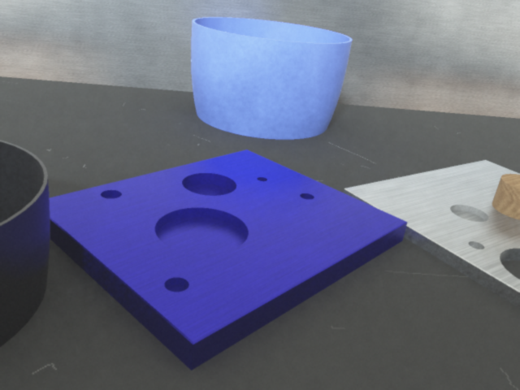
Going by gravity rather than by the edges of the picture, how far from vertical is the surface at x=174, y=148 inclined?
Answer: 90 deg.
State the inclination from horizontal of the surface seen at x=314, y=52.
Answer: 90 deg.
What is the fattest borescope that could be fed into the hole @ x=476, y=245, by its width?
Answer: 9 mm.
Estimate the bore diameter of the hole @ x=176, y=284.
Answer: 10 mm.
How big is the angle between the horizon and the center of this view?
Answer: 25 deg.
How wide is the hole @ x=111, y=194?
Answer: 12 mm.
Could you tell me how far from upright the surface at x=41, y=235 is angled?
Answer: 3 deg.
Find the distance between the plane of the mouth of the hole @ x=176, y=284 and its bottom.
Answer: 4 mm.
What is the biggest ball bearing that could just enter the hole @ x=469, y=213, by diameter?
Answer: 24 mm.
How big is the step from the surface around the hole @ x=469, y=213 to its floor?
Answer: 4 mm.
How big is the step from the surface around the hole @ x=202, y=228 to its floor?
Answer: 6 mm.
